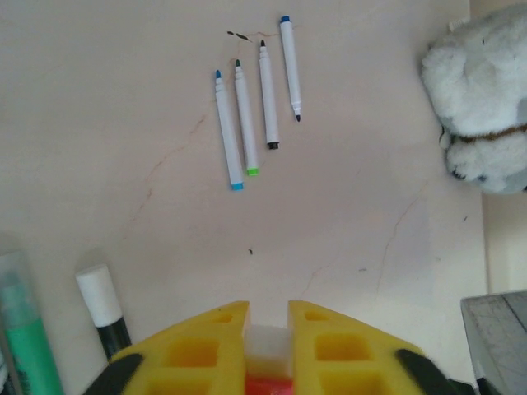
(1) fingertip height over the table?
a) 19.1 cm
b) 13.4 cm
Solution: b
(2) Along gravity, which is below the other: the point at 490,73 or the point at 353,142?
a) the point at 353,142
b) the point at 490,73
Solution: a
